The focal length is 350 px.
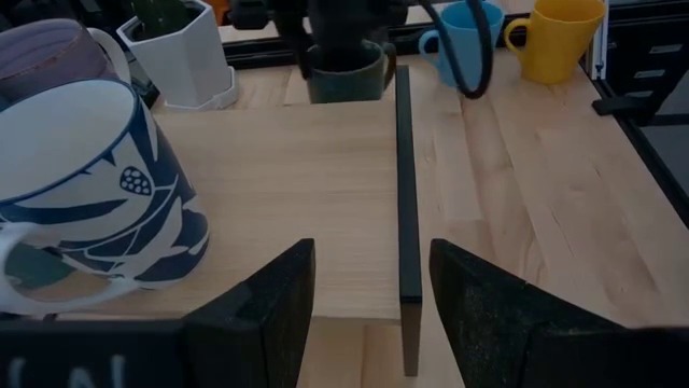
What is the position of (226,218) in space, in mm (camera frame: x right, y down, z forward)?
(-88, 15, 255)

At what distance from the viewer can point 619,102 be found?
18.90 inches

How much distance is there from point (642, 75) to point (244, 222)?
2.475 feet

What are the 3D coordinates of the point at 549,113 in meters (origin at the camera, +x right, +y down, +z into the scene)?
(0.289, -0.119, 0.493)

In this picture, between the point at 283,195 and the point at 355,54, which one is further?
the point at 355,54

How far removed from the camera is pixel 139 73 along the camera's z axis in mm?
615

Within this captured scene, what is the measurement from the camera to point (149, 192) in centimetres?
17.4

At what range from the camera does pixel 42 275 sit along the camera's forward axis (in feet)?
0.751

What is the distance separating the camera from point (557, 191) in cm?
41.2

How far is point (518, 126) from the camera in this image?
0.484 m

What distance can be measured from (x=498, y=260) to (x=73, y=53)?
16.00 inches

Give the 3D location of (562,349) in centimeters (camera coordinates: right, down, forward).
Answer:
(3.2, 2.3, 5.2)

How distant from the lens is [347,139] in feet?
0.960

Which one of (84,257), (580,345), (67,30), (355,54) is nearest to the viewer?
(580,345)

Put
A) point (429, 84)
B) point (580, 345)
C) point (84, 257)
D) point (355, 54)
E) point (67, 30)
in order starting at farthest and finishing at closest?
point (429, 84) → point (355, 54) → point (67, 30) → point (84, 257) → point (580, 345)

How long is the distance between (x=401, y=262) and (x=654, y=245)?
0.339 metres

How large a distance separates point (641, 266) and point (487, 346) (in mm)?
382

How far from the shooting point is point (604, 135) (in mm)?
456

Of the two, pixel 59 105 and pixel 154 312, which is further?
pixel 154 312

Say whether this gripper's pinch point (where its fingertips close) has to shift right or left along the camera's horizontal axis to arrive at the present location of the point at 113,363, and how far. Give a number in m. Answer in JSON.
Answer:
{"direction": "left", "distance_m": 0.034}

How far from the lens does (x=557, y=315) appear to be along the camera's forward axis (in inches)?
2.43

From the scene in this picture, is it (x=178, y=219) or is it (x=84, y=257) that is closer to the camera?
(x=84, y=257)

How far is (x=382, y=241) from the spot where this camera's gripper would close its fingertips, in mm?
119

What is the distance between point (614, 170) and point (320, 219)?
38.8 cm

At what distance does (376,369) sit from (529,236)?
0.711 feet

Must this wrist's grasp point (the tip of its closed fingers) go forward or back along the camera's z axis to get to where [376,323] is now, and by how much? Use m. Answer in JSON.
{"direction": "forward", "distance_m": 0.091}

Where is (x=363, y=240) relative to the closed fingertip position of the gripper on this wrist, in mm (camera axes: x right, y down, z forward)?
(1, 9, 120)
